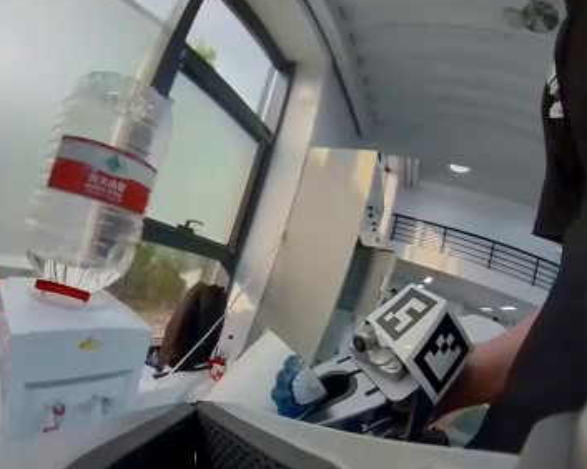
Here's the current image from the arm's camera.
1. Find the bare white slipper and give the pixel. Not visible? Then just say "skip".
skip
2. Give me the depth of the spot at [251, 97]. A rough figure will do. Use a full sentence.
The spot at [251, 97] lies at roughly 1704 mm from the camera.
3. Locate the dispenser and estimate the distance from the camera (millimetres). Not visible? Then just say "skip".
[72, 370], 284 mm
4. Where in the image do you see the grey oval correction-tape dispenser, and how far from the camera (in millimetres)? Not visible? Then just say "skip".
skip
5. Please estimate how far the spot at [275, 170] lies from the spot at [95, 80]. A rough figure will do. Use a full sentence.
The straight-line distance between the spot at [275, 170] and the spot at [95, 80] is 1405 mm.
